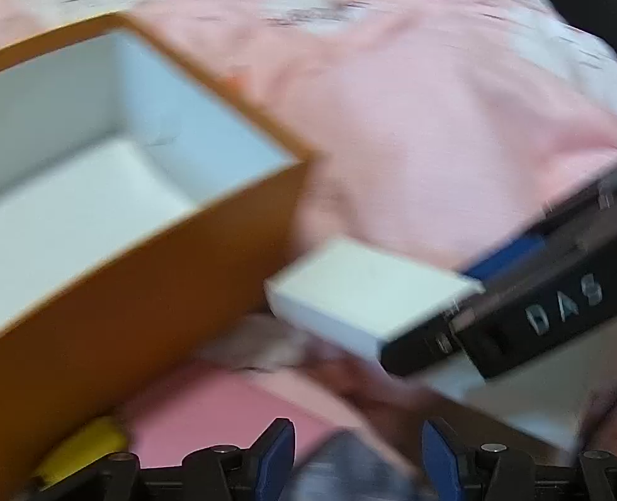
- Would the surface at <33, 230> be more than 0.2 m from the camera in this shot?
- yes
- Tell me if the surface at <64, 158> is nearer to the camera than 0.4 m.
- yes
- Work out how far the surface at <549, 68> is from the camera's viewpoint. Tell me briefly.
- About 0.298 m from the camera.
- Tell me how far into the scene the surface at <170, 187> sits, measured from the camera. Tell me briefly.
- Looks like 0.310 m.
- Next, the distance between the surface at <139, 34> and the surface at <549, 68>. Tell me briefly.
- Around 0.288 m.
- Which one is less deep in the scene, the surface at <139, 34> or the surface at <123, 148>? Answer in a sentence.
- That's the surface at <139, 34>.
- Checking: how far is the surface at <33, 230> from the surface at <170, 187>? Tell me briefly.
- 0.103 m or so.
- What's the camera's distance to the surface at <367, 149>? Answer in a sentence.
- That's 0.258 m.
